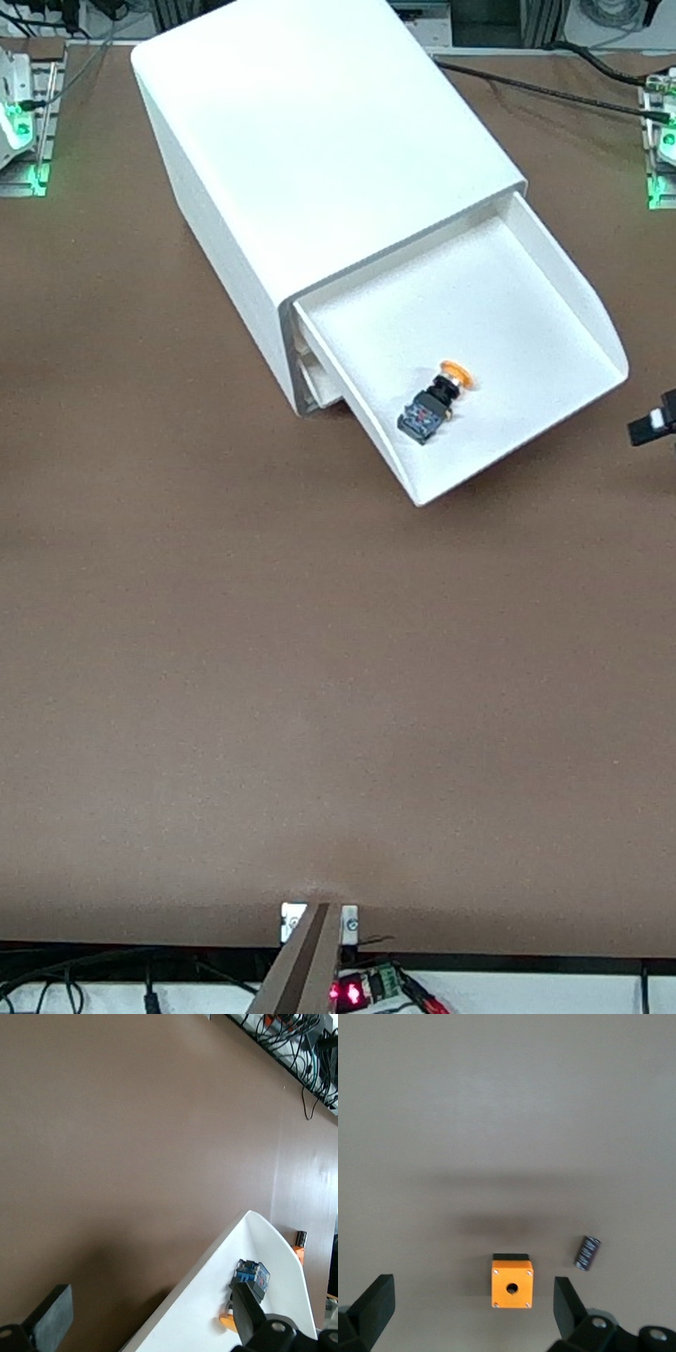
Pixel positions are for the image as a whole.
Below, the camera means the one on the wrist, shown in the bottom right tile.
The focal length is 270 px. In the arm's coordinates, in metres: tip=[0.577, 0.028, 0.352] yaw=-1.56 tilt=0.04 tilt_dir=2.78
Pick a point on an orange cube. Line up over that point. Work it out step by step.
Orange cube: at (512, 1282)
Spot straight below the gripper: (489, 1188)
Gap right in the image ≈ 0.039 m
Gap up in the image ≈ -0.161 m
Image right, in the arm's axes = (cos(yaw), sin(yaw)) = (cos(-1.56), sin(-1.56)) = (0.011, -1.000)
Image up, in the arm's axes = (-sin(yaw), cos(yaw)) = (1.000, 0.011)
Move = gap right · image right + gap up · image up = 0.039 · (0.011, -1.000) + (-0.161) · (1.000, 0.011) = (-0.161, -0.041) m
New position = tip + move = (0.577, 0.028) + (-0.161, -0.041) = (0.416, -0.013) m
Distance to move = √((-0.161)² + (-0.041)²) = 0.166 m
Lined up already (within 0.02 m)? 0.166 ≥ 0.02, so no
